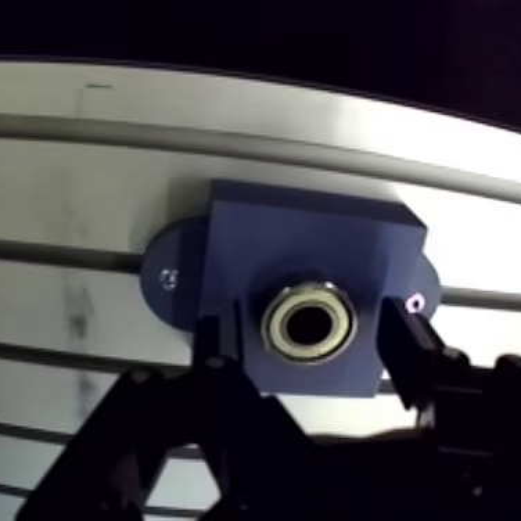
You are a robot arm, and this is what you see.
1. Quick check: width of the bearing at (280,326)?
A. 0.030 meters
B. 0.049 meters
A.
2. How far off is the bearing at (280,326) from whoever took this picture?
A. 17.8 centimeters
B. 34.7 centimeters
A.
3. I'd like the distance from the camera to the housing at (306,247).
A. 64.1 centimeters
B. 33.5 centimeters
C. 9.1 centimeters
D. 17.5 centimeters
D.
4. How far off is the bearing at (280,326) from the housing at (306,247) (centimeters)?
2.8 centimeters
